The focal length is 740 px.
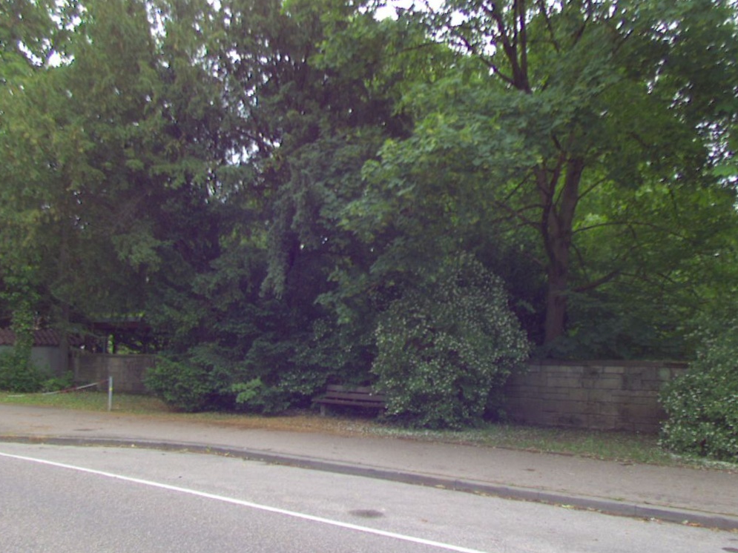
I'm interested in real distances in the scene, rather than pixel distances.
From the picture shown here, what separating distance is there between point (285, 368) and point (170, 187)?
4.76 m

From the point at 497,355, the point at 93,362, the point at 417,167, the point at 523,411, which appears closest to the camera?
the point at 417,167

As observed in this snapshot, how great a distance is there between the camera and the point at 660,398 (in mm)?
13565

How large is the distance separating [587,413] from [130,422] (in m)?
8.74

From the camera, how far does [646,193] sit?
18.5 meters

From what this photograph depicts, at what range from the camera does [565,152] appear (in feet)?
39.6

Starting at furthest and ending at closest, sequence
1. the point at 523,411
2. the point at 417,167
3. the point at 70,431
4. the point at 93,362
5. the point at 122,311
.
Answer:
the point at 93,362 > the point at 122,311 > the point at 523,411 > the point at 70,431 > the point at 417,167

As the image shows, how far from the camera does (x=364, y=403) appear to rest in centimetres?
1740

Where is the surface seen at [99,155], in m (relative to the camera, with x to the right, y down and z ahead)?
(-5.90, -2.59, 15.88)

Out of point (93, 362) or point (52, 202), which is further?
point (93, 362)

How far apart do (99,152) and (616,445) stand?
37.8ft

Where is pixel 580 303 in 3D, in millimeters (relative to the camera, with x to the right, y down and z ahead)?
(4290, 550, 15614)

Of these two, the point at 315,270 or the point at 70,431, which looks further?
the point at 315,270

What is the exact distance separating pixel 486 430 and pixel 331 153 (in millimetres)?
5690

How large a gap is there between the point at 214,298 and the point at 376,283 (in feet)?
13.9

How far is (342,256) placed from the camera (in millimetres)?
18460

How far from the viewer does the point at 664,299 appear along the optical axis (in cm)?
1685

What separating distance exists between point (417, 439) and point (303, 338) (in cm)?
482

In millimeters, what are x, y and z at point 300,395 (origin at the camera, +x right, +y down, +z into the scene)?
(-1567, 2644, 16723)

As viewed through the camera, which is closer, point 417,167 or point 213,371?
point 417,167

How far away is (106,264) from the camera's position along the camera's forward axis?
16.5 meters

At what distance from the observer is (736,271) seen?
53.8 ft

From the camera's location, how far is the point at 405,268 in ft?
42.9
